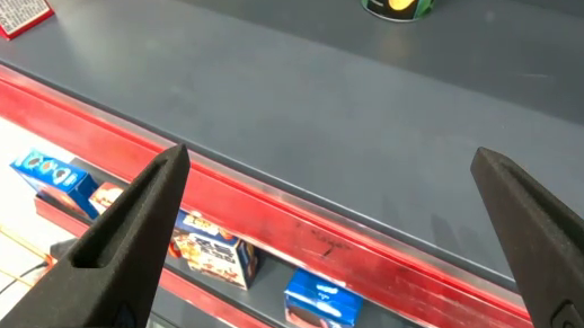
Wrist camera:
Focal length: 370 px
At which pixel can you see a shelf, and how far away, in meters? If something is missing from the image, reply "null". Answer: [342, 113], 0.285 meters
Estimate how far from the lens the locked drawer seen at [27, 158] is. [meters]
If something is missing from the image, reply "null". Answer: null
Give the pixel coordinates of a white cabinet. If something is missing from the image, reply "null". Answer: null
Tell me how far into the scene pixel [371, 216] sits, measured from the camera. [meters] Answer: 0.232
